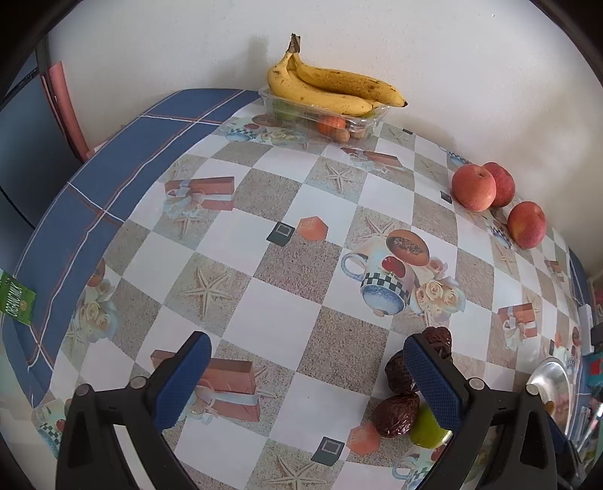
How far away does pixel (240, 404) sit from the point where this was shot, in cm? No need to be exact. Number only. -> 15
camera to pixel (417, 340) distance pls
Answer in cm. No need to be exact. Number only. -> 10
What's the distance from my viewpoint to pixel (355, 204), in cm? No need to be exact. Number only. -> 24
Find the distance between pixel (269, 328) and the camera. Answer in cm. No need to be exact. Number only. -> 18
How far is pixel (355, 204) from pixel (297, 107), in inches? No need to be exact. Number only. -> 7
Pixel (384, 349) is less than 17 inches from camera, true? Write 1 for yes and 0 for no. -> 1
